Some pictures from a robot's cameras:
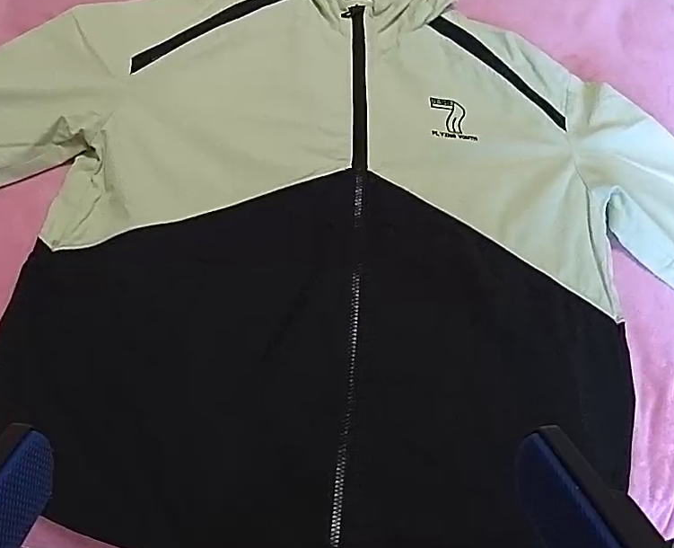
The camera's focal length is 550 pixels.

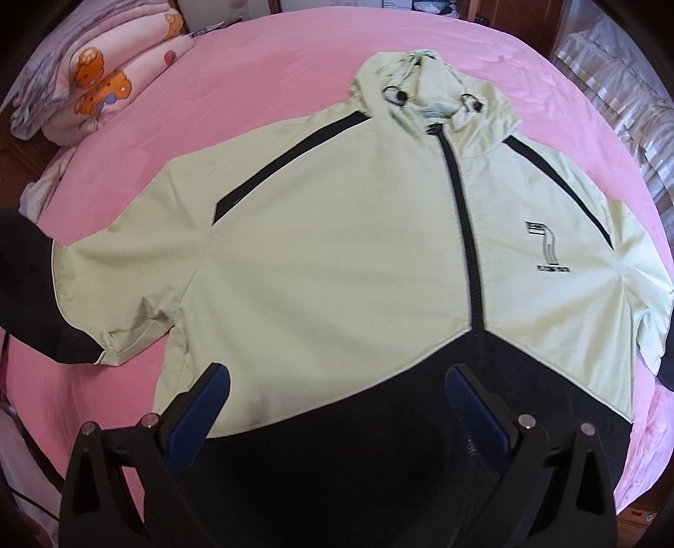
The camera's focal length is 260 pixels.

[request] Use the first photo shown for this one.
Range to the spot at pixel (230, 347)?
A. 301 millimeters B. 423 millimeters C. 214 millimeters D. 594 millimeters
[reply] B. 423 millimeters
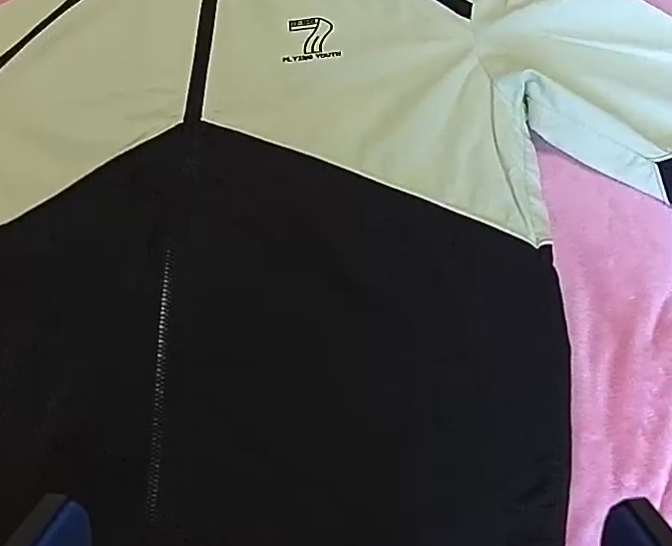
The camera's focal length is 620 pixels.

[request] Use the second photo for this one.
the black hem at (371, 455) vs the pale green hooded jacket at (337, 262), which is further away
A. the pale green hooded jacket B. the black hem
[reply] A. the pale green hooded jacket
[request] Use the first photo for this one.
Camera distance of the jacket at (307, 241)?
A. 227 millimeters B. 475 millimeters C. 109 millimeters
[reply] B. 475 millimeters
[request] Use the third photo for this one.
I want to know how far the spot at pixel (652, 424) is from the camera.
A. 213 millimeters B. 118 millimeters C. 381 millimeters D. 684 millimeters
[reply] C. 381 millimeters
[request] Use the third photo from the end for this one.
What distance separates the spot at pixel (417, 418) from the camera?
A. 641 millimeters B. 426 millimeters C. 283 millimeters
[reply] B. 426 millimeters
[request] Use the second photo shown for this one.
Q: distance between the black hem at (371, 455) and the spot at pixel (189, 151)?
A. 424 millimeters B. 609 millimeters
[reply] A. 424 millimeters
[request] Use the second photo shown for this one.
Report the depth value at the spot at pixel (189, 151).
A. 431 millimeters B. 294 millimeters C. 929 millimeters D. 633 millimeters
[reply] B. 294 millimeters
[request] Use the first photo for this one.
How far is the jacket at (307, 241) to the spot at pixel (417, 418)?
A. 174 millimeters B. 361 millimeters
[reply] A. 174 millimeters
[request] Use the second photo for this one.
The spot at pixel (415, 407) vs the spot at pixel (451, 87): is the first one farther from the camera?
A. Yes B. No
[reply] B. No
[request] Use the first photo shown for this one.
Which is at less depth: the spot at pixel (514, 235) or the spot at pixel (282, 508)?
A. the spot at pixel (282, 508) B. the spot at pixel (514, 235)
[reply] A. the spot at pixel (282, 508)
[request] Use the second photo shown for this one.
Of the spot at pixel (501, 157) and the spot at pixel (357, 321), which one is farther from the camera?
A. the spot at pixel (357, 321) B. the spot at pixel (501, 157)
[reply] B. the spot at pixel (501, 157)
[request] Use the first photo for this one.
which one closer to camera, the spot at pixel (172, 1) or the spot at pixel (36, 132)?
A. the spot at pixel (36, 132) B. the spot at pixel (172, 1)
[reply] A. the spot at pixel (36, 132)
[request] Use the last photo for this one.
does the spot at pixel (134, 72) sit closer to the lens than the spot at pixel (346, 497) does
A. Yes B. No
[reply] B. No
